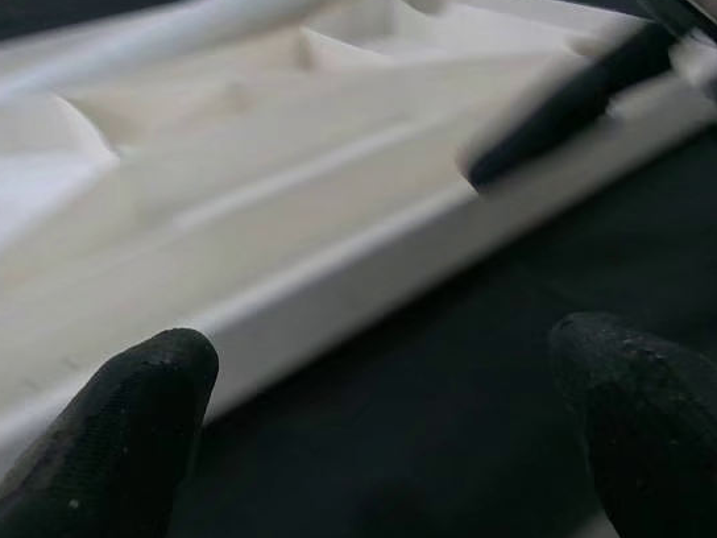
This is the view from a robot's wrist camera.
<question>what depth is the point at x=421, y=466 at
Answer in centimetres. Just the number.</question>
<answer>20</answer>
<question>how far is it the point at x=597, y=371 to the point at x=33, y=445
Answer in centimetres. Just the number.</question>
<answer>8</answer>
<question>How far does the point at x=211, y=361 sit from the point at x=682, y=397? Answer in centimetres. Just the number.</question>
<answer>7</answer>
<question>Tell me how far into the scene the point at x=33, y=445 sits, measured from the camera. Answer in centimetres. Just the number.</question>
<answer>7</answer>
